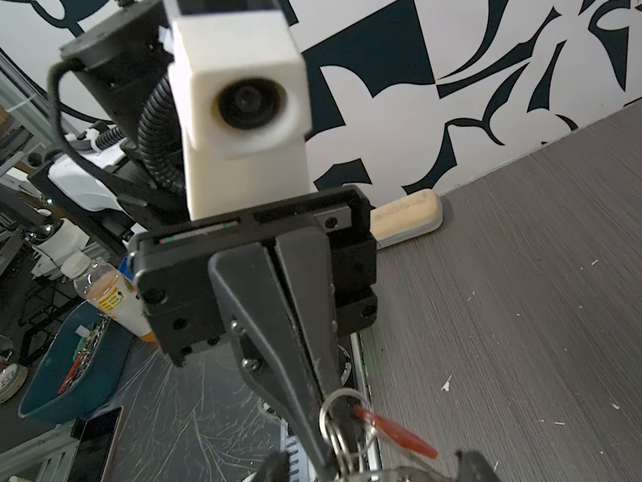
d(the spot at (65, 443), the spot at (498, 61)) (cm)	93.7
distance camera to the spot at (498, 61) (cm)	61.6
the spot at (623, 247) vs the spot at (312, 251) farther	spot at (623, 247)
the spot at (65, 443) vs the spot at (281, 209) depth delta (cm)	53.6
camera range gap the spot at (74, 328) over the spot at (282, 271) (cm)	74.5
